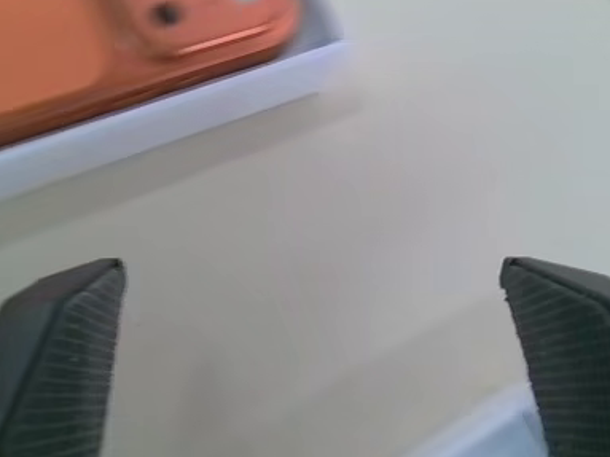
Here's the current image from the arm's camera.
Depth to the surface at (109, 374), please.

around 9.1 cm

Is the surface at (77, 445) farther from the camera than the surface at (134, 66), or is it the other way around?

the surface at (134, 66)

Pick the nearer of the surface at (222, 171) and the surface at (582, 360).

the surface at (582, 360)

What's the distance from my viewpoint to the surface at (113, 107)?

around 14.4 cm

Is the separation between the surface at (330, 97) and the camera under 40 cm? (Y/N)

Y

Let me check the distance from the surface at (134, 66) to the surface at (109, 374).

around 8.1 cm

